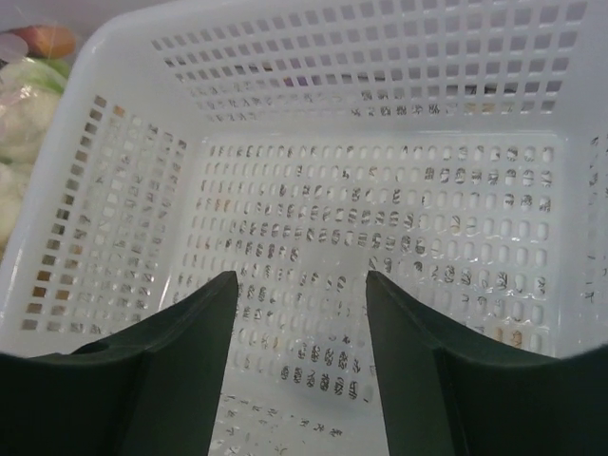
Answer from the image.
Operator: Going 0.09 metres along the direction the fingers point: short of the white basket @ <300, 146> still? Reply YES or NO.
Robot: YES
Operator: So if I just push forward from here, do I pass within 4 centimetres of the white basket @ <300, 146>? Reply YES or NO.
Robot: NO
